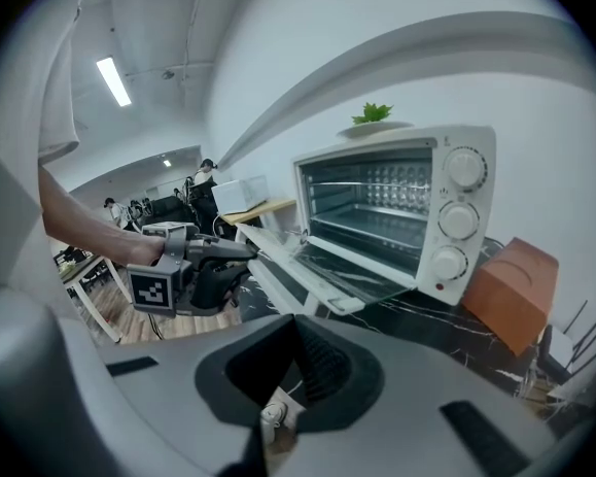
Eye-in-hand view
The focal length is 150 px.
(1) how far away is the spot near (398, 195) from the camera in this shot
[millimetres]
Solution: Around 417 millimeters.
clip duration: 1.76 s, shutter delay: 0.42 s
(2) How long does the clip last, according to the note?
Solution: The clip lasts 1.76 s.
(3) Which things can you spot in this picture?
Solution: I can see a white toaster oven, a green leafy item on a white plate, a reddish-brown box, a dark marbled tabletop, hand-held grippers and a few people.
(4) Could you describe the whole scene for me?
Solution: A white countertop oven with its glass door open sits on a dark marbled surface, with a plate holding something green and leafy on top and a reddish-brown block-like object beside it. A person's arm reaches in from the left, holding a gripper with a black and white marker near the door. Behind them is a white-walled room with ceiling lights, a wooden floor and other people in dark caps.
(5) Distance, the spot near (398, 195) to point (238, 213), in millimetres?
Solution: They're about 1163 millimeters apart.
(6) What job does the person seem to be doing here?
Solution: Opening or closing an oven door
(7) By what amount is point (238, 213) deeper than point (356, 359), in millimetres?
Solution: Point (238, 213) is farther by 1192 millimeters.
